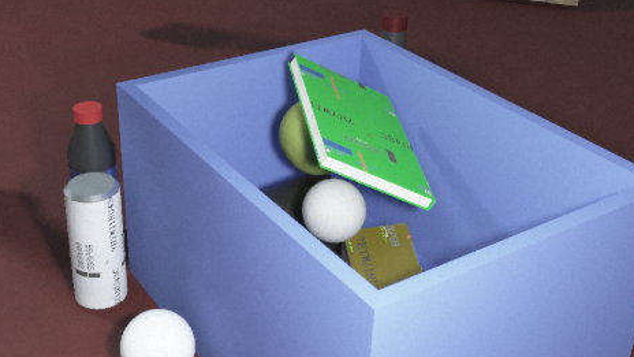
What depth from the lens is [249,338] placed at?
2.358 feet

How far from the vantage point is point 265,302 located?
0.676 metres

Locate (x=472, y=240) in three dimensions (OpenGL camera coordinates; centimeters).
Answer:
(15.8, -6.2, -90.2)

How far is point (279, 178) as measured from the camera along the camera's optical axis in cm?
98.7

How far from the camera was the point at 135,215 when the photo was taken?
0.876m

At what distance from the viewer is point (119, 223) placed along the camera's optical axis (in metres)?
0.846

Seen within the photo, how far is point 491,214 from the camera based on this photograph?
0.868 meters

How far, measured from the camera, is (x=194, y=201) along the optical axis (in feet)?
2.433

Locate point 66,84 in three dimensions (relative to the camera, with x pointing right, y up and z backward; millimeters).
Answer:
(-394, 148, -1350)

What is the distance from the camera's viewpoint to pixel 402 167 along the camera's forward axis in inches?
31.55

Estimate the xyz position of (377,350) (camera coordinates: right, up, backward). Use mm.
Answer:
(39, -110, -569)

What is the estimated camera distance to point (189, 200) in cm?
75.1

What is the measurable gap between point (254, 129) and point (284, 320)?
1.060ft
